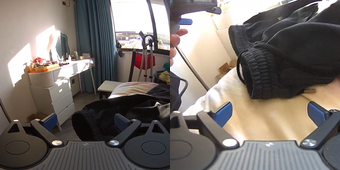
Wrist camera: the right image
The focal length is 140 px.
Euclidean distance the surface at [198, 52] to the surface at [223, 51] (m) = 0.3
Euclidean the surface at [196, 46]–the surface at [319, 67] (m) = 1.4
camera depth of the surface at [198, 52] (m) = 1.3
